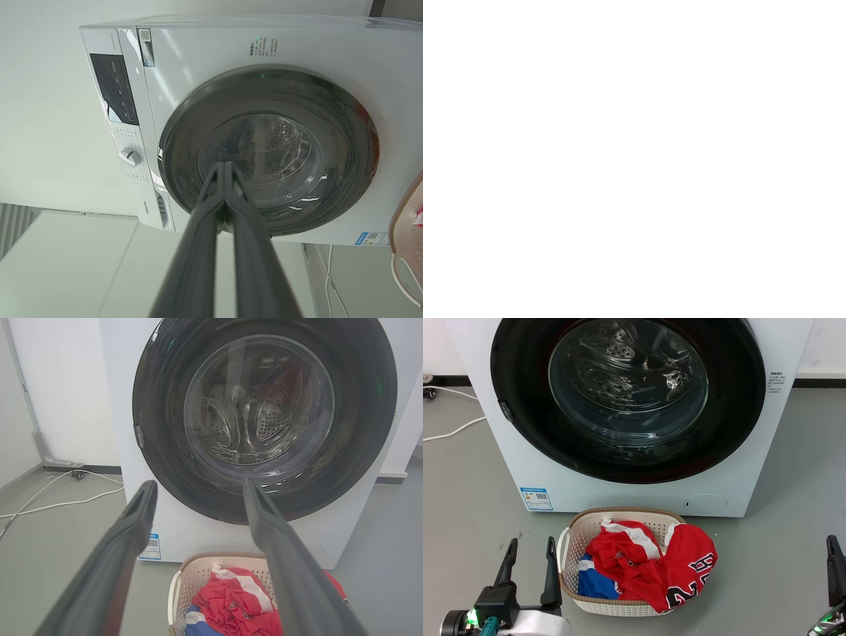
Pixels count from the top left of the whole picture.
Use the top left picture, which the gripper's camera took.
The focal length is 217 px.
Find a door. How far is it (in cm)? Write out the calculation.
Location: (338, 132)
Edge pixels: (168, 119), (372, 176)
Span in pixels = √((372 − 168)² + (176 − 119)²) = 212 px
Physical span ≈ 45.2 cm
Distance = focal length × physical span / span in pixels = 217 × 45.2 / 212 = 46.3 cm
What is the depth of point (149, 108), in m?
0.47
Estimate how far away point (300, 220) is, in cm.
58.9
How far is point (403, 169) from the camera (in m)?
0.50
